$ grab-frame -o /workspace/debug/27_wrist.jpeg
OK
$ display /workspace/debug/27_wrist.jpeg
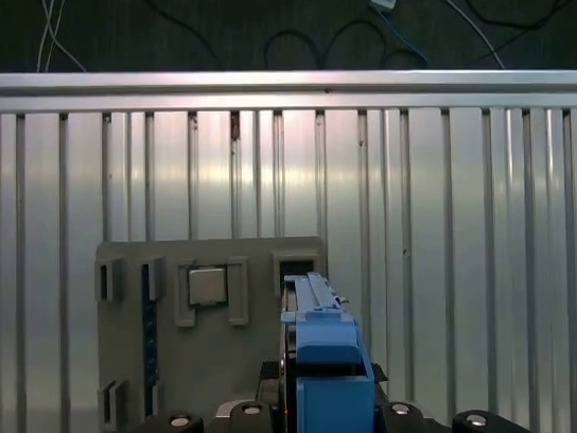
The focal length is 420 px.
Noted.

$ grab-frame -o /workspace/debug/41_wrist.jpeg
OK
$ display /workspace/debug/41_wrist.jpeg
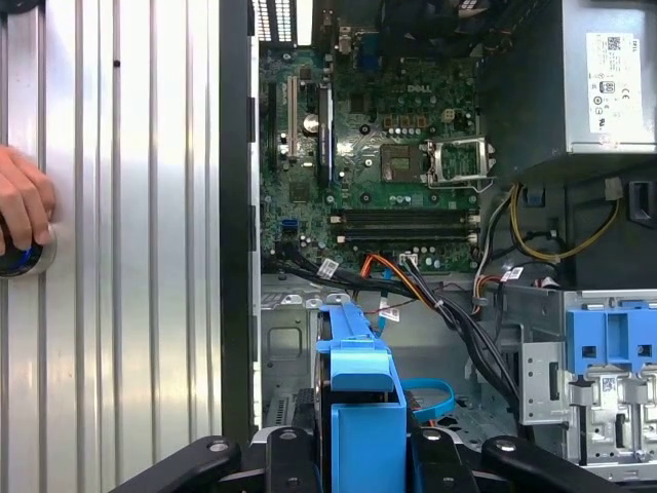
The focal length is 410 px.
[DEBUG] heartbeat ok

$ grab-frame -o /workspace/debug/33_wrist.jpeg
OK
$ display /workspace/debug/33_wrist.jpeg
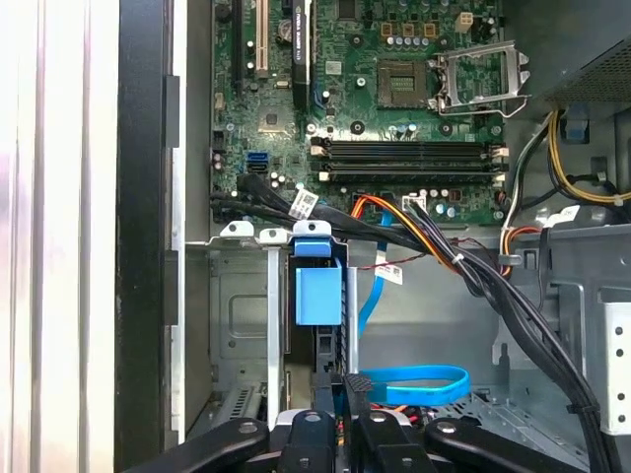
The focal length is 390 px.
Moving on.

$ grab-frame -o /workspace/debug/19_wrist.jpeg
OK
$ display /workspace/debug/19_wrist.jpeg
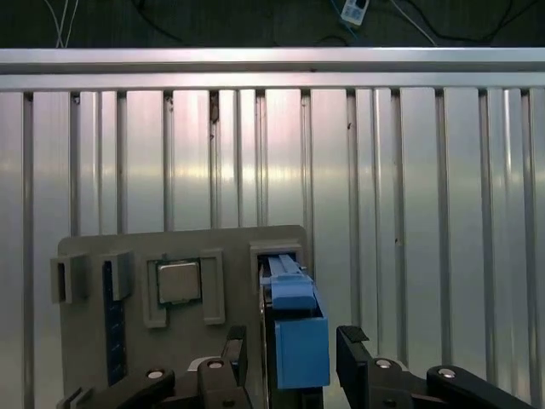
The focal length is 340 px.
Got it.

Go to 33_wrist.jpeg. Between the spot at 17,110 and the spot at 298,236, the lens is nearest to the spot at 298,236.
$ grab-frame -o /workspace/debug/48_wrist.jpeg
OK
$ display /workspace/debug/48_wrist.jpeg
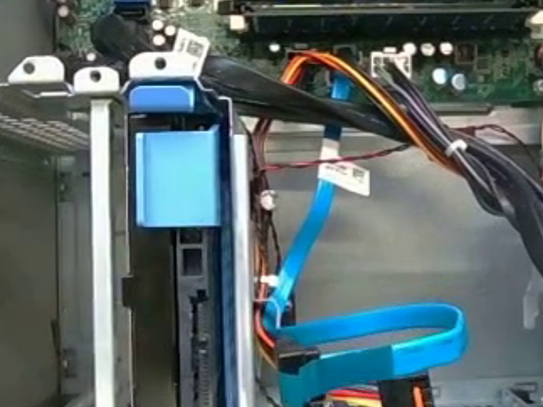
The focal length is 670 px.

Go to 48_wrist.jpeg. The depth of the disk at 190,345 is 188 millimetres.
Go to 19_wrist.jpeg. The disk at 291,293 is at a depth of 129 millimetres.
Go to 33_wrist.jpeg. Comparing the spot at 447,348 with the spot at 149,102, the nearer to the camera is the spot at 149,102.
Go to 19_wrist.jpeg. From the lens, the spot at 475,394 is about 98 millimetres away.
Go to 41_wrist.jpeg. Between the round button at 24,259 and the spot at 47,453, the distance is 209 millimetres.
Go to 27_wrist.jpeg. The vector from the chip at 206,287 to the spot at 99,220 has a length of 119 millimetres.
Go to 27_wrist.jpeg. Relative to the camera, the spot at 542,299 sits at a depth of 396 millimetres.
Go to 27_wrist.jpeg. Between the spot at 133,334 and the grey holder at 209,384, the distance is 82 millimetres.
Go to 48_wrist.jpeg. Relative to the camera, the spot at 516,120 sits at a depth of 331 millimetres.
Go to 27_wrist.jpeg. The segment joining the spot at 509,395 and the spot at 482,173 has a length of 212 millimetres.
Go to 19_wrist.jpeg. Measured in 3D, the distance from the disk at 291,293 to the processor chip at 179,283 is 164 millimetres.
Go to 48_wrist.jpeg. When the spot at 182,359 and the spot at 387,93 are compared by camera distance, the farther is the spot at 387,93.
